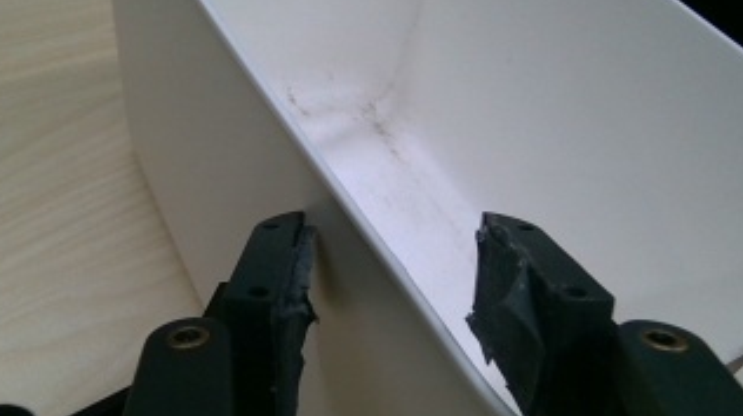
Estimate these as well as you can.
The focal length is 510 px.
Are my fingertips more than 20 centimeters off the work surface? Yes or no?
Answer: No.
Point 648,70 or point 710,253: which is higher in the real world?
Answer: point 648,70
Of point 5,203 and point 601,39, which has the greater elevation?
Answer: point 601,39
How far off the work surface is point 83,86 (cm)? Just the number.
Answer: 0.0
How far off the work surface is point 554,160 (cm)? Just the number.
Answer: 5.5
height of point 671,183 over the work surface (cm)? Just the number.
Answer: 8.4
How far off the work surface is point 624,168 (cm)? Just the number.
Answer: 7.6
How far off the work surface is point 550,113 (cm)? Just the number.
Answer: 7.0
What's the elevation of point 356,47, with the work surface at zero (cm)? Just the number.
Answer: 4.7
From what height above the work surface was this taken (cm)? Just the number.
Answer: 21.2
